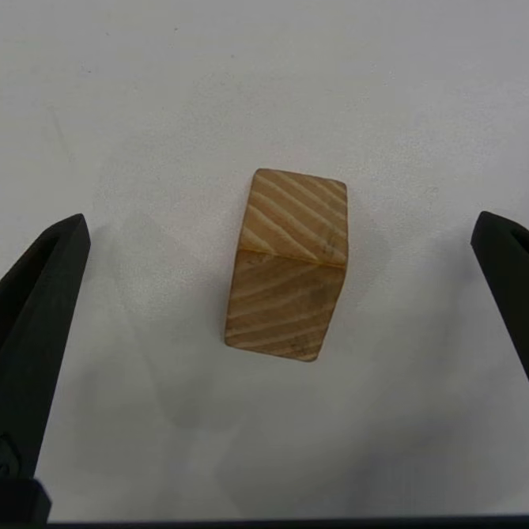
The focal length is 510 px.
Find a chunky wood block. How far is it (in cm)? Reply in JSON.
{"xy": [294, 233], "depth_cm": 11.5}
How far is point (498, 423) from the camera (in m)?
0.131
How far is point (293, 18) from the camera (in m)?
0.138
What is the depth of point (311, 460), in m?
0.130
